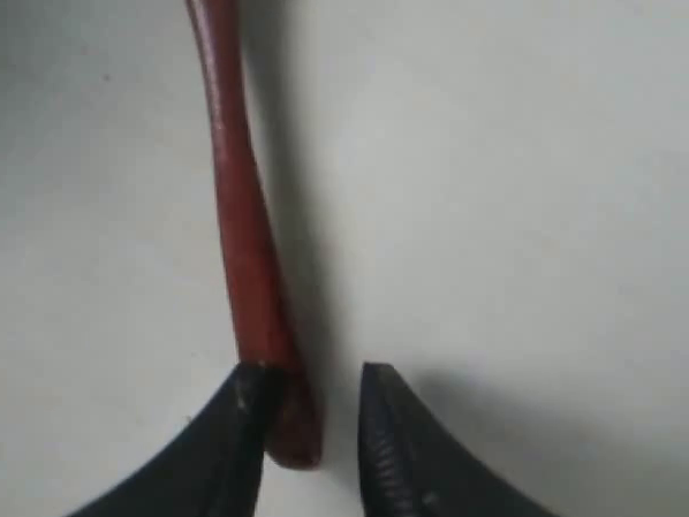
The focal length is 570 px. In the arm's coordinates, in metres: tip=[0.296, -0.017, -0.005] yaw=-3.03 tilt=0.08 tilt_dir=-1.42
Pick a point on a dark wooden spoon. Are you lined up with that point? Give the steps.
Dark wooden spoon: pixel (265, 339)
Where the gripper would land: (316, 379)
Error right in the picture ~ -0.012 m
Error up in the picture ~ 0.013 m
Picture right, in the arm's axes = (cos(yaw), sin(yaw)) = (cos(-3.03), sin(-3.03)) = (-0.994, -0.111)
Picture up, in the arm's axes = (-sin(yaw), cos(yaw)) = (0.111, -0.994)
Move = error right * picture right + error up * picture up = -0.012 * (-0.994, -0.111) + 0.013 * (0.111, -0.994) = (0.013, -0.012) m
Goal = tip + move = (0.296, -0.017) + (0.013, -0.012) = (0.309, -0.029) m
Length of the move = sqrt(0.013**2 + (-0.012)**2) = 0.018 m
Lined up (within 0.02 m)? 0.018 < 0.02, so yes
